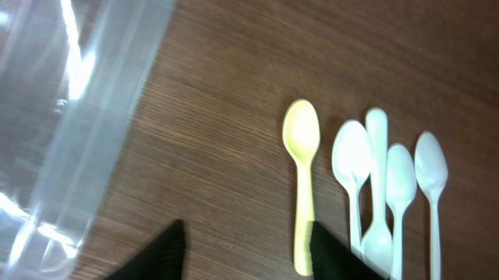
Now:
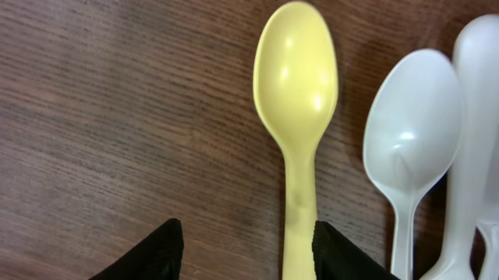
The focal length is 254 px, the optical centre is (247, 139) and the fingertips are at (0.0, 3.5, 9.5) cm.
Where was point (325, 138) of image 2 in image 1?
[313, 159]
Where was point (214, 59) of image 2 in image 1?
[263, 120]
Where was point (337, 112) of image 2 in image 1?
[318, 146]
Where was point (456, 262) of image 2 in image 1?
[380, 222]
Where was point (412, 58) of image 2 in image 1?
[348, 124]
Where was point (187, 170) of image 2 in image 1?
[245, 175]
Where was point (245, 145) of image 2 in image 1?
[276, 161]
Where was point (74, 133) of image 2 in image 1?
[187, 154]
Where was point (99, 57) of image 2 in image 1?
[208, 116]
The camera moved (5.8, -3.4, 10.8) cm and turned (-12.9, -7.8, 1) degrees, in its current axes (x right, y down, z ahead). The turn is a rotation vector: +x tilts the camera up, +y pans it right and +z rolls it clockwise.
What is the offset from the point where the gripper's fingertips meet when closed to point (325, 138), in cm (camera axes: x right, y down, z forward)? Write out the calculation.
Match in image 1: (313, 159)
Lens distortion: small
With the camera's turn undone = (313, 159) rotated by (12.9, 7.8, -1) degrees = (352, 99)
Shift in y = 99 - 138 = -39 px
Pixels from centre = 99 - 139 = -40 px
Depth = (focal length * move down - pixels from centre * move ahead) / shift = (254 * (-3.4) - (-40) * 10.8) / (-39) = (-863.6 - (-432)) / (-39) = -431.6 / (-39) = 11.1 cm
Right of the camera = (x - centre x) * depth / focal length = (325 - 247) * 11.1 / 254 = 3.4 cm
Down from the camera = (y - centre y) * depth / focal length = (138 - 139) * 11.1 / 254 = 0.0 cm
Offset = (right, down, depth) - fingertips = (3.4, 0.0, 11.1) - (0.0, 3.5, 9.5) = (3.4, -3.5, 1.6) cm
If I closed now, would that point be between the fingertips? no
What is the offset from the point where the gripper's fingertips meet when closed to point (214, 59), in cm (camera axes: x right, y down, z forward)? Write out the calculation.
Match in image 1: (263, 120)
Lens distortion: small
With the camera's turn undone = (263, 120) rotated by (12.9, 7.8, -1) degrees = (299, 59)
Shift in x = 299 - 214 = 85 px
Pixels from centre = 299 - 247 = 52 px
Depth = (focal length * move right - pixels from centre * move ahead) / shift = (254 * 5.8 - 52 * 10.8) / 85 = (1473.2 - 561.6) / 85 = 911.6 / 85 = 10.7 cm
Right of the camera = (x - centre x) * depth / focal length = (214 - 247) * 10.7 / 254 = -1.4 cm
Down from the camera = (y - centre y) * depth / focal length = (59 - 139) * 10.7 / 254 = -3.4 cm
Offset = (right, down, depth) - fingertips = (-1.4, -3.4, 10.7) - (0.0, 3.5, 9.5) = (-1.4, -6.9, 1.2) cm
If I closed now, would that point be between the fingertips? no
